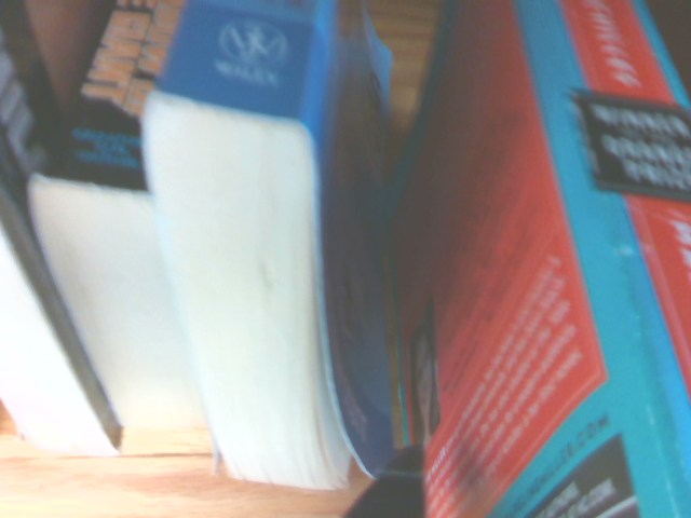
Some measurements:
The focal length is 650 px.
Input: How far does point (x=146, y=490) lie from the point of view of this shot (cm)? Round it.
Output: 19 cm
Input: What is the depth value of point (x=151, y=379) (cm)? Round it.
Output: 17 cm
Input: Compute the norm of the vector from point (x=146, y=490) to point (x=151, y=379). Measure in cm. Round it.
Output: 4 cm
